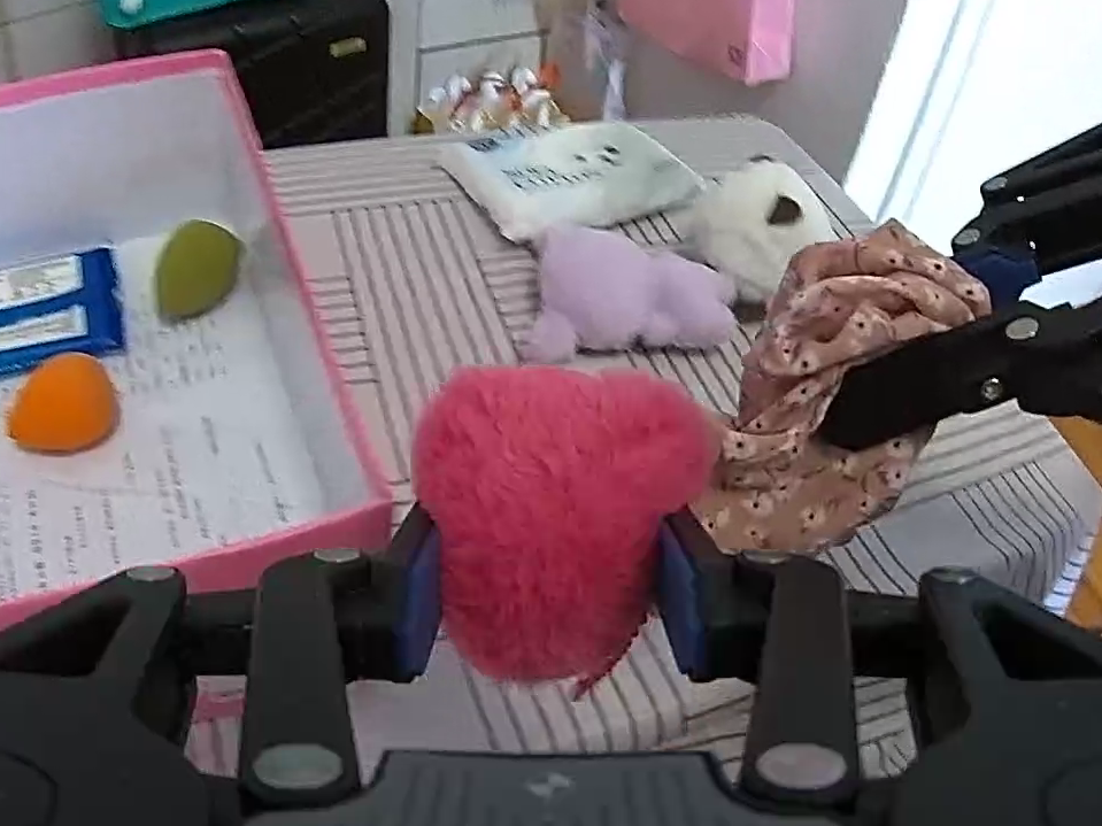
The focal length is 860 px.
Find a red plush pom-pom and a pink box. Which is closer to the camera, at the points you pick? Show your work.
Red plush pom-pom: at (548, 473), depth ≈ 13.9 cm
Pink box: at (89, 157), depth ≈ 39.0 cm
Comparison: 13.9 < 39.0
Closer to the camera: red plush pom-pom
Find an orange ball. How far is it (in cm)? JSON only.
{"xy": [63, 411], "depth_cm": 31.8}
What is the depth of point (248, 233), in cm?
37.9
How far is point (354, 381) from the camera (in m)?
0.392
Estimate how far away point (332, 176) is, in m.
0.508
